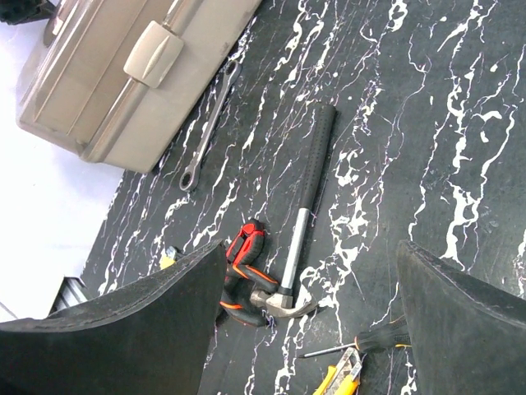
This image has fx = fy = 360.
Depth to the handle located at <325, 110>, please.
Approximately 41.7 cm
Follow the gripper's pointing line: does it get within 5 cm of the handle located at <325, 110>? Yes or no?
No
